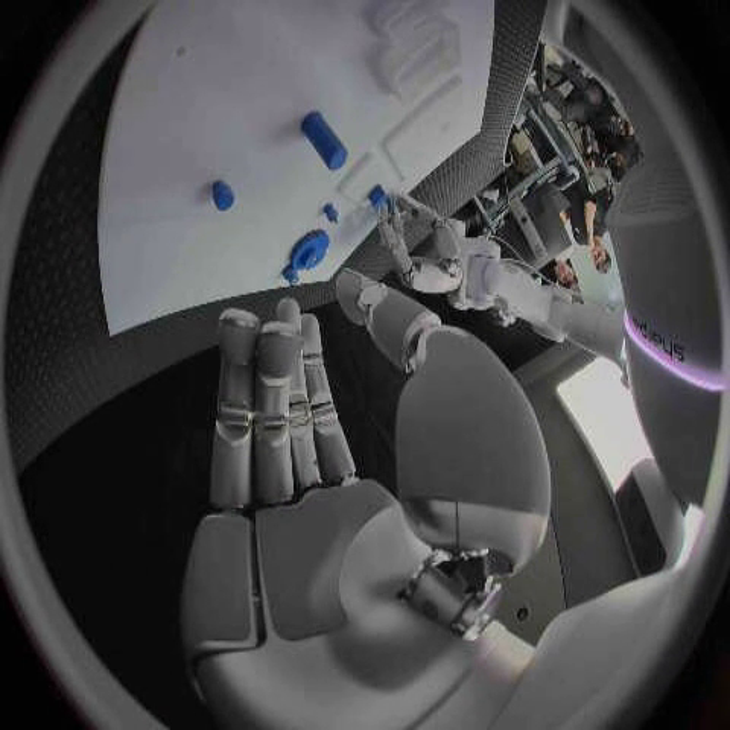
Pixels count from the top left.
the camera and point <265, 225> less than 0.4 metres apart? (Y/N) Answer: Y.
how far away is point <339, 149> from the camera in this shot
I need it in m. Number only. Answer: 0.098
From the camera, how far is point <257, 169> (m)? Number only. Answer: 0.115
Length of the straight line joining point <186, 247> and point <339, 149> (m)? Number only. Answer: 0.133
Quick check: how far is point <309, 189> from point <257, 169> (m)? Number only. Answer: 0.067
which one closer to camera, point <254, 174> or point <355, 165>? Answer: point <254, 174>
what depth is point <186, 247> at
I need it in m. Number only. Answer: 0.119
